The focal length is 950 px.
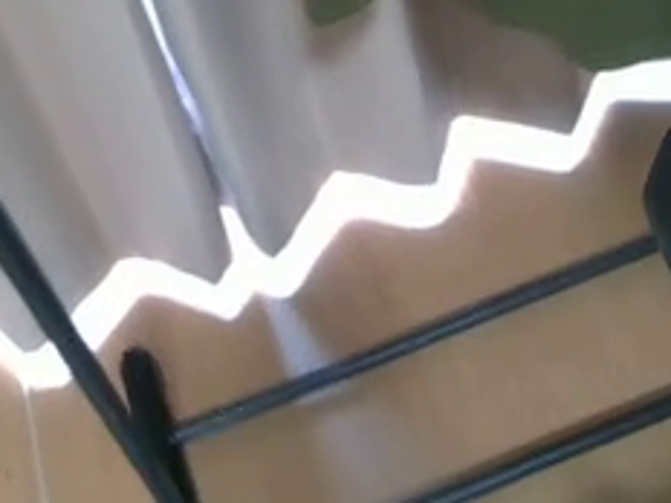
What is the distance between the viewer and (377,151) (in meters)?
1.022

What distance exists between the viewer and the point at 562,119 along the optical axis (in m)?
1.075

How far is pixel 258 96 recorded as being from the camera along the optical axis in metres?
0.905

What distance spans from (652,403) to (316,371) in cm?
32.1

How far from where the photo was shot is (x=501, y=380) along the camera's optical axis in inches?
37.76

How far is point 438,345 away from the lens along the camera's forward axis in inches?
38.98

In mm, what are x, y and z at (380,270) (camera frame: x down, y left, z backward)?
(19, -44, -1051)

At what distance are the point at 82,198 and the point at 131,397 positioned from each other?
0.705ft

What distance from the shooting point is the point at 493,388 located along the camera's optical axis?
95.5 centimetres

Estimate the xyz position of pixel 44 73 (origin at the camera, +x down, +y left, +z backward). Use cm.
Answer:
(-16.3, 26.7, -83.4)

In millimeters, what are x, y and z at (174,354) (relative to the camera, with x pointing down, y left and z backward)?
(111, 179, -1029)

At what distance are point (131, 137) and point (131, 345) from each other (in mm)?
260

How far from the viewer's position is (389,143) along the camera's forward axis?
1011 mm

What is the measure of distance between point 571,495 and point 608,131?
43.2cm

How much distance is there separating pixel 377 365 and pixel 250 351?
5.43 inches

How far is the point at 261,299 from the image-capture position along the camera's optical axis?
1.052m

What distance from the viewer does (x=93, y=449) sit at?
3.234ft

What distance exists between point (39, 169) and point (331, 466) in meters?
0.406
